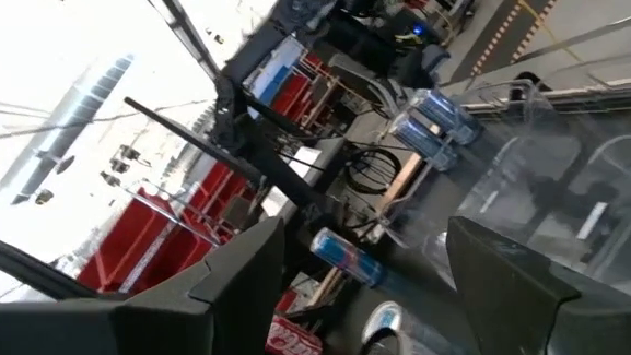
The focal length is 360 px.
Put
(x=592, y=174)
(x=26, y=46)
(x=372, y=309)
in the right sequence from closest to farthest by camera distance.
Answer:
(x=592, y=174), (x=372, y=309), (x=26, y=46)

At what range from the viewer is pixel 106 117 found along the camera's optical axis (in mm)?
3502

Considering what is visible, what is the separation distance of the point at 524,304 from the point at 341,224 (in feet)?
2.18

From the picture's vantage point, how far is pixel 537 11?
277.6 centimetres

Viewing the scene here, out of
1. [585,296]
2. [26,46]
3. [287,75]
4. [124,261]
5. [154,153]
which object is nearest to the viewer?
[585,296]

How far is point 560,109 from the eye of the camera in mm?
485

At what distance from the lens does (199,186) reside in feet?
15.73

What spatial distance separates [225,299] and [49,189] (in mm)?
4202

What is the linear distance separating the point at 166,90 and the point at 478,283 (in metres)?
4.36

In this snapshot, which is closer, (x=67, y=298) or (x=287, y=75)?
(x=67, y=298)

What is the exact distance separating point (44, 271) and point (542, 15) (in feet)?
11.03

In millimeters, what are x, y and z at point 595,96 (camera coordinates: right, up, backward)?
(360, 104, -436)

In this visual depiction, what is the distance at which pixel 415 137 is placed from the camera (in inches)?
26.34

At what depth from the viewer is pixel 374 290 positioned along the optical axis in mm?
667

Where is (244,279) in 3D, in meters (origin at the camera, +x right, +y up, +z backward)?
(-0.015, -0.021, -0.075)

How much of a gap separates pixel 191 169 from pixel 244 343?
4.96 metres

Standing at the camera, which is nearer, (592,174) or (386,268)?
(592,174)

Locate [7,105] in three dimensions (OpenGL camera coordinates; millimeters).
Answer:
(-2476, 581, -2929)

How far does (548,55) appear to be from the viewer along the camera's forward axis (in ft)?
7.55

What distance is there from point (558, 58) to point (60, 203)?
4481mm

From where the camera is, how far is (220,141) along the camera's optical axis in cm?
64.7

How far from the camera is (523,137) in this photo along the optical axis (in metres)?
0.54

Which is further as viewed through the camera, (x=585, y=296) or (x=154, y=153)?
(x=154, y=153)
